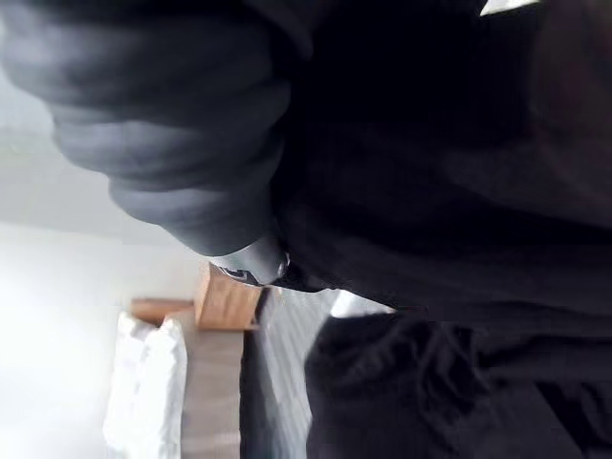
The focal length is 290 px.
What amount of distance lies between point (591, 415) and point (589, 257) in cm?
11.1

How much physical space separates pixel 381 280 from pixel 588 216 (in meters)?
0.048

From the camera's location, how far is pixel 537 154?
6.5cm

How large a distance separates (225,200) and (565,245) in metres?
0.077

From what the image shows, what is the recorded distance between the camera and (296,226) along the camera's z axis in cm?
7.8

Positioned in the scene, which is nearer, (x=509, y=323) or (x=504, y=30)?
(x=504, y=30)

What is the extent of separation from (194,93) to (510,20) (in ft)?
0.217

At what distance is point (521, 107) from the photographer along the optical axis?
0.068m

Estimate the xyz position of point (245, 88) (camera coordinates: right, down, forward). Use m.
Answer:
(-0.010, -0.029, 0.055)

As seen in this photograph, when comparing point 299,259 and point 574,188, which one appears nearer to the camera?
point 574,188

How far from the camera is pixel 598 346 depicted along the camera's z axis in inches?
4.55

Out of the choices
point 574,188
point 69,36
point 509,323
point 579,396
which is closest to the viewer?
point 69,36

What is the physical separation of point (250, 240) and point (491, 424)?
0.172 m

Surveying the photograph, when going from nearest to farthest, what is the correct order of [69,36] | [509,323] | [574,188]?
[69,36] < [574,188] < [509,323]

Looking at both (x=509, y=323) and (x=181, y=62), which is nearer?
(x=181, y=62)

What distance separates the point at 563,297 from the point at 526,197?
0.024 metres

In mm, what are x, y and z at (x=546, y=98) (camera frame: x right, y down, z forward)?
(55, -32, 64)

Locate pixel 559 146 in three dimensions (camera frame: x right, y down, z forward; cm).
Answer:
(5.7, -2.1, 6.3)

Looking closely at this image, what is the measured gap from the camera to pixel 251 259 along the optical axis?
0.283ft

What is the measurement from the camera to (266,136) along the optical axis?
0.067m

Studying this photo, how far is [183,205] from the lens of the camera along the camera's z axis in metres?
0.066

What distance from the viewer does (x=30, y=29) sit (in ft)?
0.146

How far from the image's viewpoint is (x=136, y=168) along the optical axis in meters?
0.060
